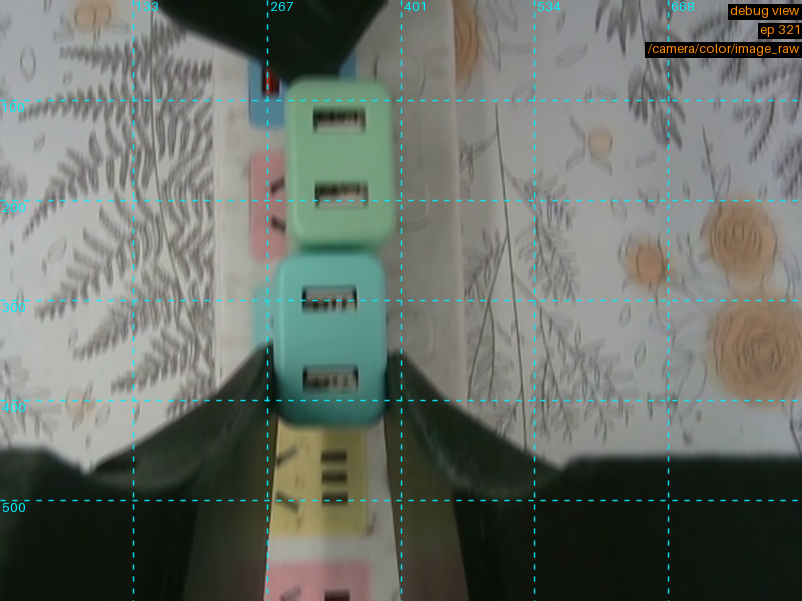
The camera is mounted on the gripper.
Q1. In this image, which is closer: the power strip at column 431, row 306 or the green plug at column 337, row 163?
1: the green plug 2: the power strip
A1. 1

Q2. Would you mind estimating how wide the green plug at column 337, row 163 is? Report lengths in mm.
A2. 25 millimeters

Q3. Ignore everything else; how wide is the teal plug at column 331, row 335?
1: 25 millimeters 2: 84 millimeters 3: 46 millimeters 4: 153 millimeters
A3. 1

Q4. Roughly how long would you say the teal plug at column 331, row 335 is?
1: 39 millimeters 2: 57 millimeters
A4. 1

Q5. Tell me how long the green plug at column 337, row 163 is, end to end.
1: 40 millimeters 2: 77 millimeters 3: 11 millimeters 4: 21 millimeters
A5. 1

